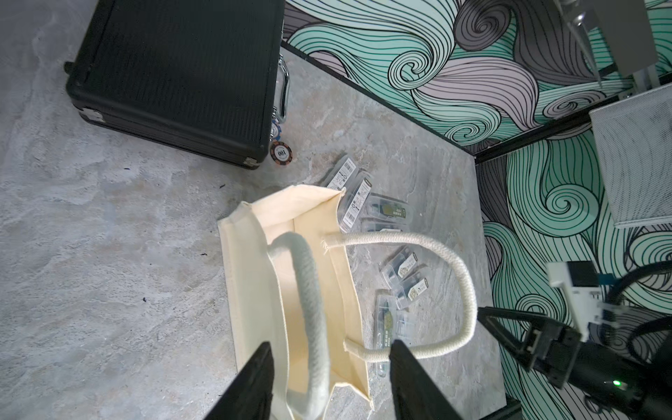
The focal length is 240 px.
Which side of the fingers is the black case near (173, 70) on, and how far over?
Left by 200 mm
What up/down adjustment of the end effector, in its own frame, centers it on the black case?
Up by 106 mm
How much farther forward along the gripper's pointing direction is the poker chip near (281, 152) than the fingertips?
359 mm
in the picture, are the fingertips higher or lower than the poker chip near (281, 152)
Lower
